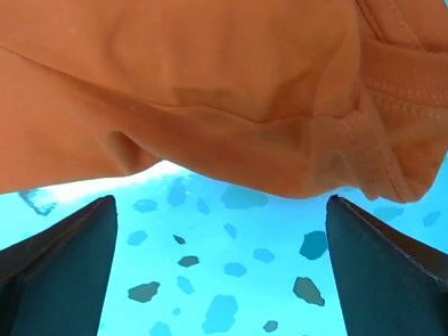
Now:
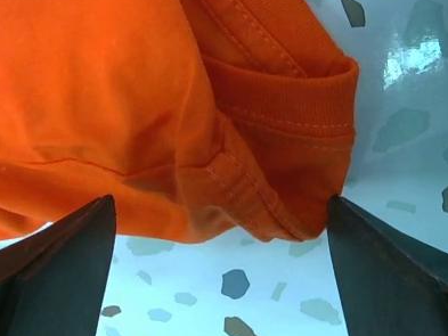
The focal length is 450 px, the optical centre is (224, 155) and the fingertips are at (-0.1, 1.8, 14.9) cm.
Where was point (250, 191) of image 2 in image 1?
[374, 148]
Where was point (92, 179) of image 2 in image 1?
[218, 125]
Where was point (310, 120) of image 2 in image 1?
[429, 90]
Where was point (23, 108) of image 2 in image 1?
[174, 51]
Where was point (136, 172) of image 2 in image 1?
[268, 121]
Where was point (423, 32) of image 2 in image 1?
out of view
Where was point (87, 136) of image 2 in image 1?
[231, 82]
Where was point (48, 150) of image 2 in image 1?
[186, 94]
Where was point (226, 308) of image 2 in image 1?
[300, 268]
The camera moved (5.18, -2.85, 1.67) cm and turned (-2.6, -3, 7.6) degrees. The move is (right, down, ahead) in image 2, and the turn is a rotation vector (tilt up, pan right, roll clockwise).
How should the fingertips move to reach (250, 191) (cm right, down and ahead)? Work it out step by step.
In image 1: (374, 148)
Lens distortion: small
With the camera's turn undone = (374, 148) rotated by (2.6, 3, -7.6) degrees = (397, 105)
Parallax in x = 397 - 250 = 147 px
Pixels from centre = 397 - 224 = 173 px
Depth = (focal length * move right - pixels from centre * move ahead) / parallax = (450 * 5.18 - 173 * 1.67) / 147 = (2331 - 288.91) / 147 = 2042.09 / 147 = 13.9 cm
Right of the camera = (x - centre x) * depth / focal length = (250 - 224) * 13.9 / 450 = 0.8 cm
Down from the camera = (y - centre y) * depth / focal length = (191 - 155) * 13.9 / 450 = 1.1 cm
From the fingertips = (right, down, depth) - fingertips = (0.8, 1.1, 13.9) - (-0.1, 1.8, 14.9) = (0.9, -0.7, -1.0) cm
Would closing now pinch that exact spot? maybe
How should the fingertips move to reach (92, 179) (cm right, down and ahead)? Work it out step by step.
In image 1: (218, 125)
Lens distortion: small
With the camera's turn undone = (218, 125) rotated by (2.6, 3, -7.6) degrees = (236, 104)
Parallax in x = 236 - 92 = 144 px
Pixels from centre = 236 - 224 = 12 px
Depth = (focal length * move right - pixels from centre * move ahead) / parallax = (450 * 5.18 - 12 * 1.67) / 144 = (2331 - 20.04) / 144 = 2310.96 / 144 = 16.0 cm
Right of the camera = (x - centre x) * depth / focal length = (92 - 224) * 16.0 / 450 = -4.7 cm
Down from the camera = (y - centre y) * depth / focal length = (179 - 155) * 16.0 / 450 = 0.9 cm
From the fingertips = (right, down, depth) - fingertips = (-4.7, 0.9, 16.0) - (-0.1, 1.8, 14.9) = (-4.6, -0.9, 1.1) cm
Would closing now pinch that exact spot? maybe
